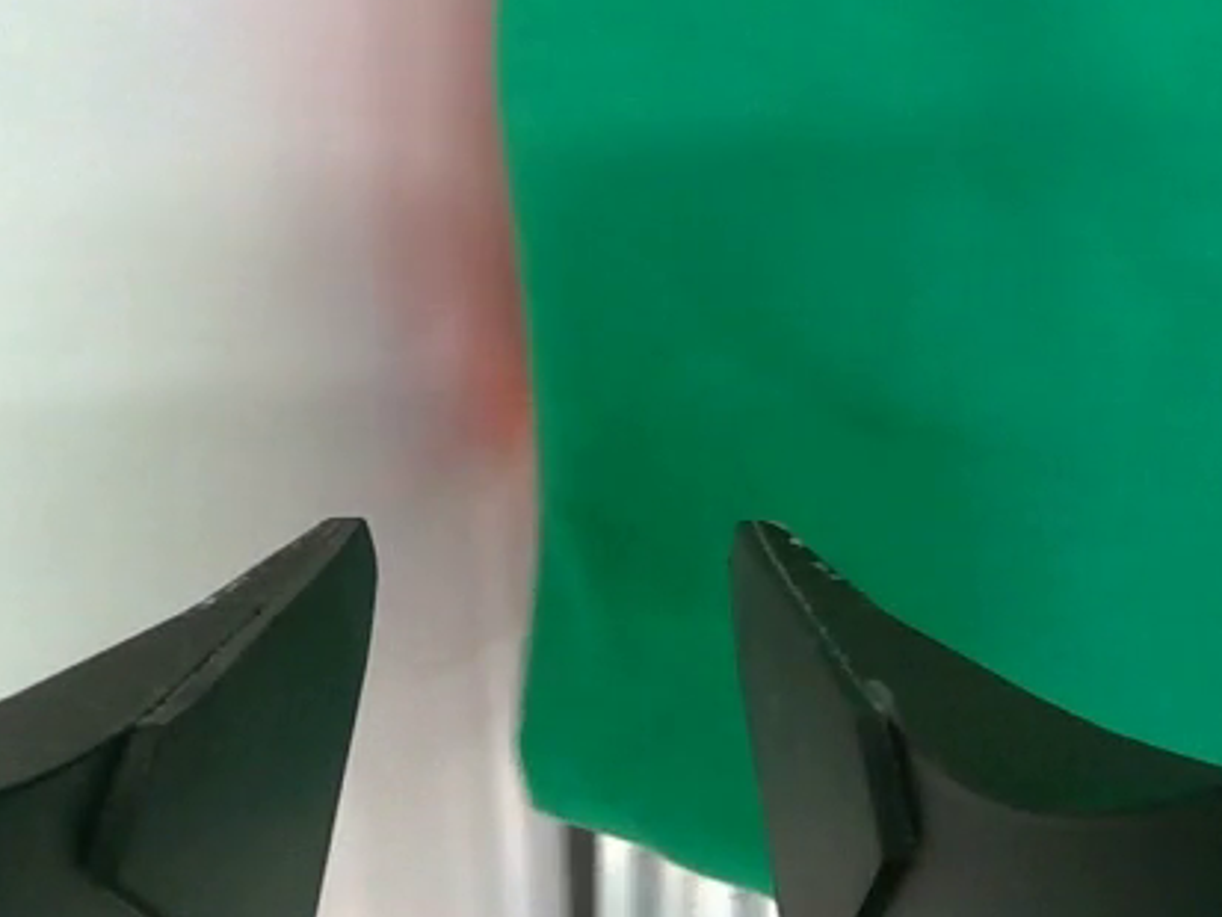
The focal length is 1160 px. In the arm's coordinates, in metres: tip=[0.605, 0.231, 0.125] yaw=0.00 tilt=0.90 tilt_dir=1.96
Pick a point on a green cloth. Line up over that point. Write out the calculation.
Green cloth: pixel (1028, 90)
Where the gripper would land: (694, 494)
Offset right in the picture: about 0.053 m
Offset up in the picture: about 0.064 m
Picture right, in the arm's axes = (cos(yaw), sin(yaw)) = (cos(0.00), sin(0.00)) = (1.000, 0.000)
Picture up, in the arm's axes = (-sin(yaw), cos(yaw)) = (0.000, 1.000)
Move = offset right * picture right + offset up * picture up = 0.053 * (1.000, 0.000) + 0.064 * (0.000, 1.000) = (0.053, 0.064) m
New position = tip + move = (0.605, 0.231) + (0.053, 0.064) = (0.658, 0.295) m
Length of the move = sqrt(0.053^2 + 0.064^2) = 0.083 m
Already lined up (within 0.02 m)? 0.083 >= 0.02, so no
